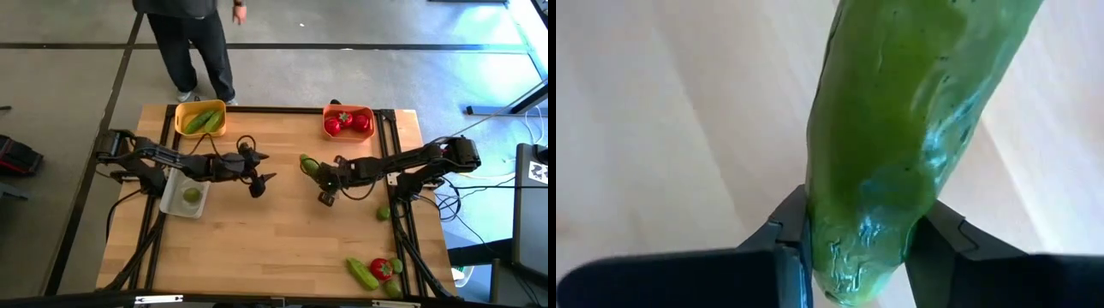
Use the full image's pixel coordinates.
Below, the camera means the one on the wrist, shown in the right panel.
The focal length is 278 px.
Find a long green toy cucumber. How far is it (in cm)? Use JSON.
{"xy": [899, 120], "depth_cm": 6.0}
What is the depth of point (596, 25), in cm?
14.9
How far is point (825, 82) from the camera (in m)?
0.07
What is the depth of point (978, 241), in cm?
6.4
